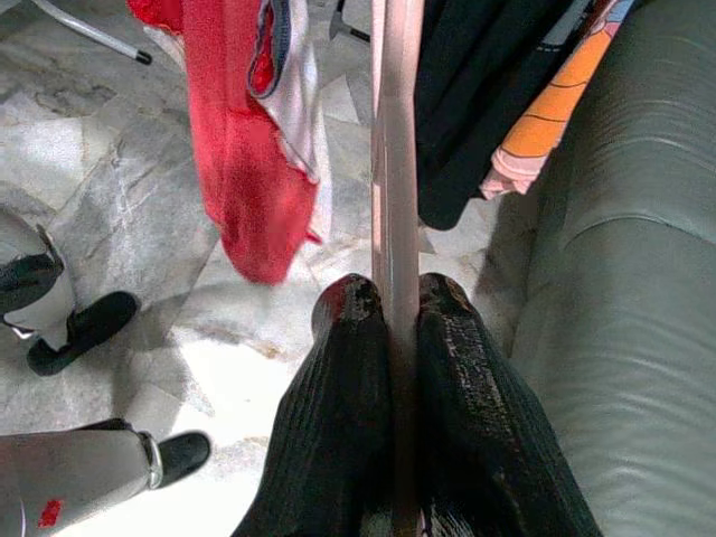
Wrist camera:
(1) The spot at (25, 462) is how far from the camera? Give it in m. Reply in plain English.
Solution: Somewhere near 0.323 metres.
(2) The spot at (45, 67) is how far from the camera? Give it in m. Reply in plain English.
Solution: Somewhere near 1.009 metres.
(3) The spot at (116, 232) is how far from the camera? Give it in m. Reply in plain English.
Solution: Somewhere near 0.891 metres.
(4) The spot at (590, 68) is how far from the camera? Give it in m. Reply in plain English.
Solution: Somewhere near 0.516 metres.
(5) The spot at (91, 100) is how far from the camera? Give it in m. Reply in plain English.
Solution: Somewhere near 0.994 metres.
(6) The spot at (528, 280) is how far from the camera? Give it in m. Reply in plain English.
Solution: Somewhere near 0.983 metres.
